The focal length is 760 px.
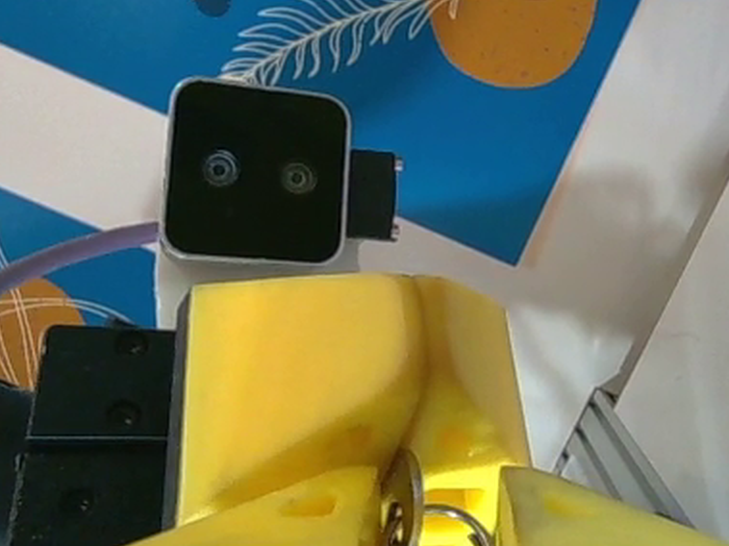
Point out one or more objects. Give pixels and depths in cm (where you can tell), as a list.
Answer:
- wire key ring (481, 535)
- small silvery key (404, 510): 9.2 cm

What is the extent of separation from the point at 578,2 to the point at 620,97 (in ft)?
0.310

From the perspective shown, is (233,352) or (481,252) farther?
(481,252)

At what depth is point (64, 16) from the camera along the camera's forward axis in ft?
2.271

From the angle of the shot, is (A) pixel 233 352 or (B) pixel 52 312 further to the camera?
(B) pixel 52 312

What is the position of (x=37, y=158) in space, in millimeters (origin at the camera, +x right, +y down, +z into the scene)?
(-303, -107, 724)

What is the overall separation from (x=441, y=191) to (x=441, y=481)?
0.622 meters

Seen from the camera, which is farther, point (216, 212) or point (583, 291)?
point (583, 291)

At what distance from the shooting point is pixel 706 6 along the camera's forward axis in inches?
25.75

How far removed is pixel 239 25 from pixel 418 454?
0.651 meters

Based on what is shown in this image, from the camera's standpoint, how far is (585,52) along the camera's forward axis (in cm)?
67.0

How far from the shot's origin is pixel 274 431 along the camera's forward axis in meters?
0.091

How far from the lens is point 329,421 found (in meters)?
0.089

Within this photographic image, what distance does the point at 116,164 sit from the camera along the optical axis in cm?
71.9

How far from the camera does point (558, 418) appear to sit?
2.456 feet

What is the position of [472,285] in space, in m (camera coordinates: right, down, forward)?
(0.104, 0.012, 0.723)

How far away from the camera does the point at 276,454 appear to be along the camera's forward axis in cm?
9.0

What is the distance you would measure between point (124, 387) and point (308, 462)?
0.079 meters
